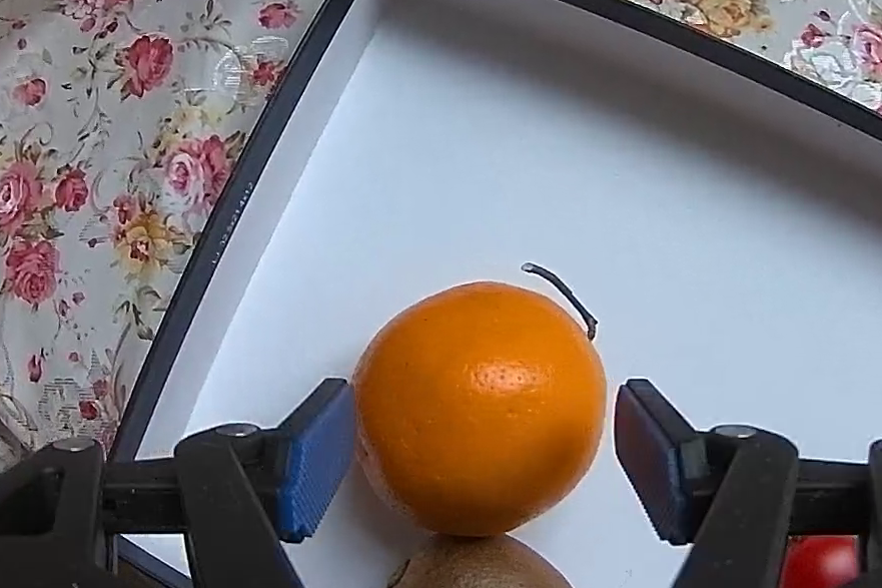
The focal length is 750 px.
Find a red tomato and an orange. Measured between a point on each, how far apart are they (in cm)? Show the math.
Red tomato: pixel (820, 565), depth ≈ 18.4 cm
Orange: pixel (481, 393), depth ≈ 16.9 cm
Difference across the image ≈ 11.4 cm
Depth difference = 18.4 − 16.9 = 1.5 cm
Total distance = √(difference across the image² + depth difference²) = √(11.4² + 1.5²) = 11.5 cm
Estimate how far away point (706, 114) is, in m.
0.24
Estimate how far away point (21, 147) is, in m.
0.25
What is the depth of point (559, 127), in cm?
24.5
